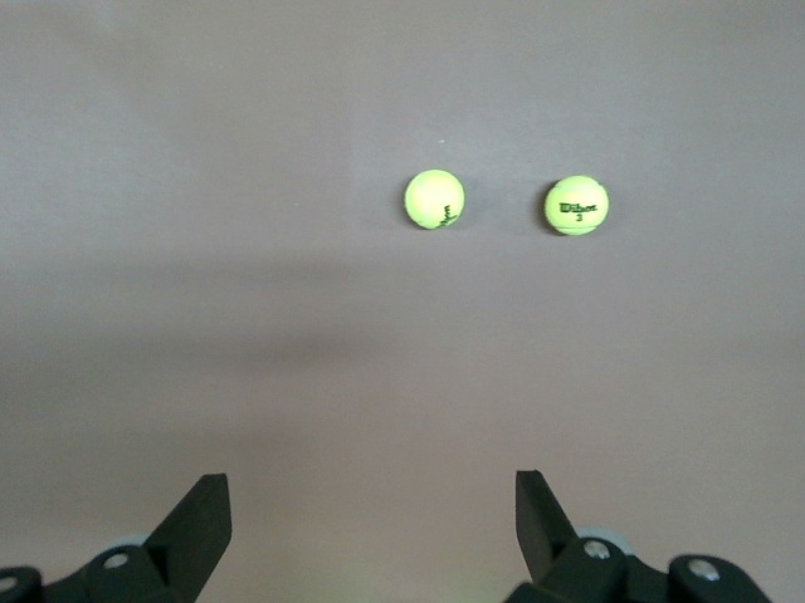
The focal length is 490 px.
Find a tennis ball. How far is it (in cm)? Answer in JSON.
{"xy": [434, 194], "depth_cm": 54.2}
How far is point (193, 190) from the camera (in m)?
0.590
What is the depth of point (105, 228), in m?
0.597
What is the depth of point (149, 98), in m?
0.569
